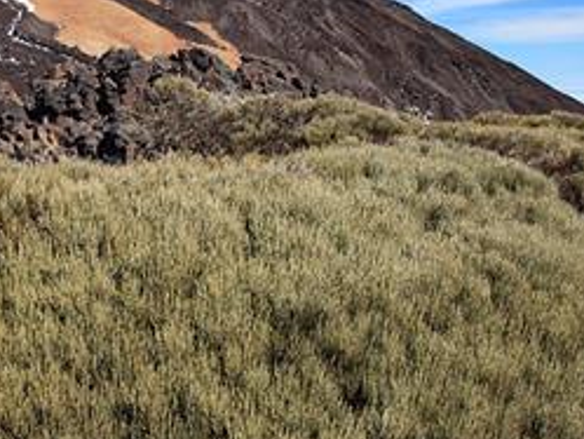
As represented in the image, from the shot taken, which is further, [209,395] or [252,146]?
[252,146]

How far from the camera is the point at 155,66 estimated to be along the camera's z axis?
18647 mm

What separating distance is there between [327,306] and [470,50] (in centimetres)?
6290

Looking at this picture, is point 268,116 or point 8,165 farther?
point 268,116

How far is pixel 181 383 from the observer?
400 centimetres

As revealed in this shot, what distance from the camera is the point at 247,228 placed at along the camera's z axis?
6146mm

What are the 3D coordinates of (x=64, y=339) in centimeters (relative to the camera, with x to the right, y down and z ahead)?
(-121, 63, 427)

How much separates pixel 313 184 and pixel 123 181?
5.50ft

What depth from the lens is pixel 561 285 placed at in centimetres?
592

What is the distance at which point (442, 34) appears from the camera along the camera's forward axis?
68.2m

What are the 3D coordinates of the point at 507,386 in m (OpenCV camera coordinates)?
(1.11, 0.88, 4.61)

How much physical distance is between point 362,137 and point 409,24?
5533 cm

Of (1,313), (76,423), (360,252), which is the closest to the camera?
(76,423)

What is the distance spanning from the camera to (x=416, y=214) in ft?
23.7

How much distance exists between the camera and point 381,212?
6.91m

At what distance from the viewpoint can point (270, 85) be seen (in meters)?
21.4

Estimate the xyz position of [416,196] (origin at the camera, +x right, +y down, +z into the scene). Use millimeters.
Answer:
(1088, -217, 7802)

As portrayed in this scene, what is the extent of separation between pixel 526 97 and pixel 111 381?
59.3m

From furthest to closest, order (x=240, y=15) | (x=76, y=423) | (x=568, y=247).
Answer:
(x=240, y=15)
(x=568, y=247)
(x=76, y=423)

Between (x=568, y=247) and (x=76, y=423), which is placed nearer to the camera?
(x=76, y=423)

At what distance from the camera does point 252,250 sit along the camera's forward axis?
5674 millimetres

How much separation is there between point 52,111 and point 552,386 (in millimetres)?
13159

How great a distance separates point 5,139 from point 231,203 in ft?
29.9
